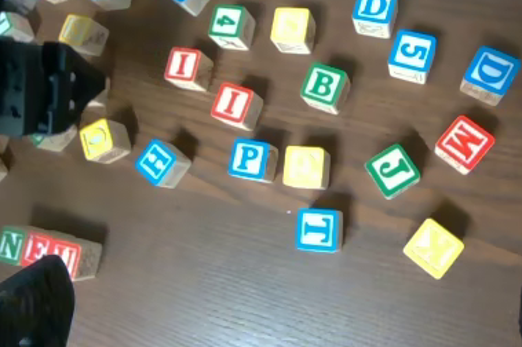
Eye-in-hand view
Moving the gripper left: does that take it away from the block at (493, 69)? Yes.
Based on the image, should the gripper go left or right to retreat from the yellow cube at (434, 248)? Left.
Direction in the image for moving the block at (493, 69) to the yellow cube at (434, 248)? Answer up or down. Down.
